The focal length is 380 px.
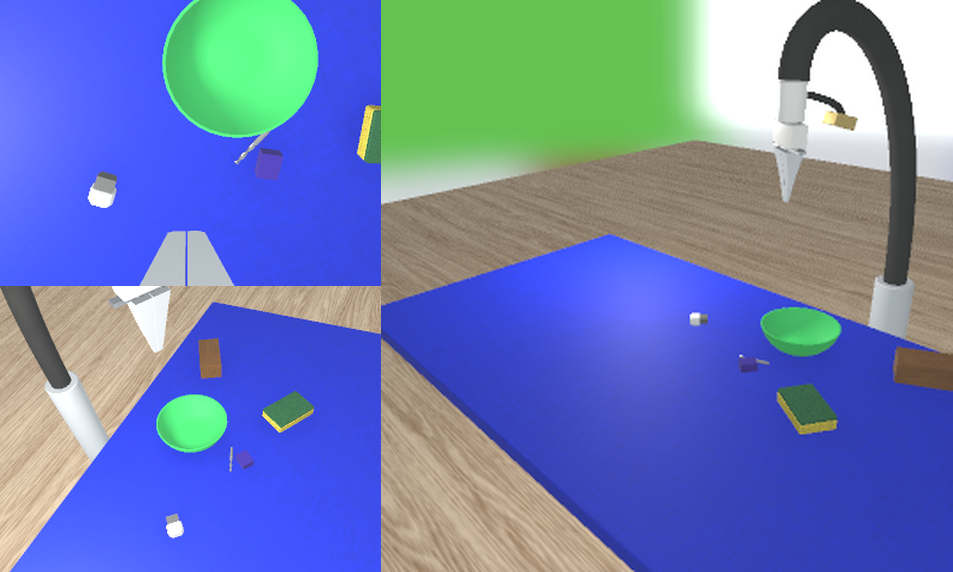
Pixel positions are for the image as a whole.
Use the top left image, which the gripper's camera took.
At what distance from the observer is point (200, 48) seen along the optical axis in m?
0.403

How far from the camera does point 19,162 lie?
0.461 meters

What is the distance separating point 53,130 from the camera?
44.5 cm

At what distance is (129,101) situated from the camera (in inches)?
16.99

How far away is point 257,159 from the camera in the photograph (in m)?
0.457

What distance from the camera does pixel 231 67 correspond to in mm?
412

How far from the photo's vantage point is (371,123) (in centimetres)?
41.8
